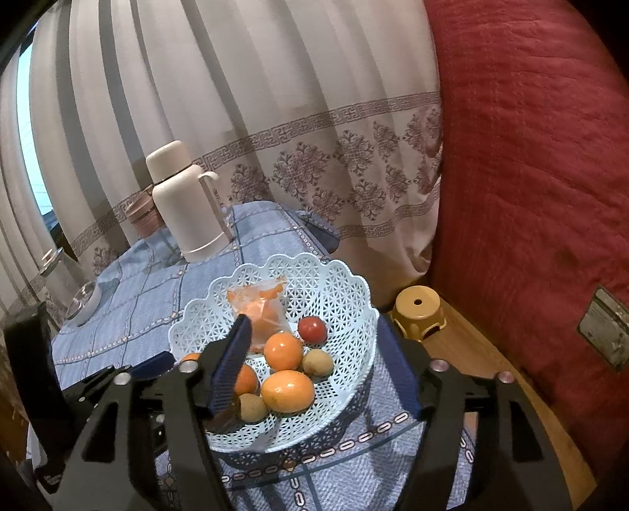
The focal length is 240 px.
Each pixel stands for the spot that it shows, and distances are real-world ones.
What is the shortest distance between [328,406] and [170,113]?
2.300 feet

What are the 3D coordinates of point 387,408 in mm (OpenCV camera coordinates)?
(62, 123, 163)

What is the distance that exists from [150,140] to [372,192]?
68.8 cm

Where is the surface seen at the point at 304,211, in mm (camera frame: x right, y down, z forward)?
(-20, -130, 672)

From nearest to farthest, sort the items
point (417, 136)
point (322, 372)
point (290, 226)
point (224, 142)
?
1. point (322, 372)
2. point (290, 226)
3. point (224, 142)
4. point (417, 136)

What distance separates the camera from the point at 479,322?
0.834m

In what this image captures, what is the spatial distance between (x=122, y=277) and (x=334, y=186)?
71.3 cm

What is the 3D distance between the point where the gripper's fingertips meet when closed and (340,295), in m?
0.117

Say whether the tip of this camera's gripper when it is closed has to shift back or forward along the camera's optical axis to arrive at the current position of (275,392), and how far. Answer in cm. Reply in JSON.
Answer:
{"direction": "forward", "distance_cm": 3.7}

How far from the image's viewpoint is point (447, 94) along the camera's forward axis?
673mm

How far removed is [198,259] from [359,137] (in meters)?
0.555

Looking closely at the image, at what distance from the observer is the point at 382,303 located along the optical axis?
106.0 cm

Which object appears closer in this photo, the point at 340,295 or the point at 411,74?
the point at 340,295

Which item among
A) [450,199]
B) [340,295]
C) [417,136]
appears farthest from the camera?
[450,199]

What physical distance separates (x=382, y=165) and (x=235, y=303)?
674 mm

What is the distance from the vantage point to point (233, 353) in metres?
0.088

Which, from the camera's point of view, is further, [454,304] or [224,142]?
[454,304]

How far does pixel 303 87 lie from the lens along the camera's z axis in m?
0.577

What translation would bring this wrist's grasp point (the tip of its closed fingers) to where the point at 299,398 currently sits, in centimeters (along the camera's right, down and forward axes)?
(-1.0, 7.2, 3.5)

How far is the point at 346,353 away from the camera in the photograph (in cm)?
20.3

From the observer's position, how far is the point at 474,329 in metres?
0.869

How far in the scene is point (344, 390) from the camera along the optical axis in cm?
16.1

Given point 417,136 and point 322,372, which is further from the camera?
point 417,136

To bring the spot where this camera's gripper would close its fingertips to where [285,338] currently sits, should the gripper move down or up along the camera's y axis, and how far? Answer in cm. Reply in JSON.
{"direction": "down", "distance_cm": 3.4}

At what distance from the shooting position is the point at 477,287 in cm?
81.9

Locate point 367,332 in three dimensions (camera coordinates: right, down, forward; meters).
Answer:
(0.046, 0.061, 0.187)

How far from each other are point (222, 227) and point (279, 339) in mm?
349
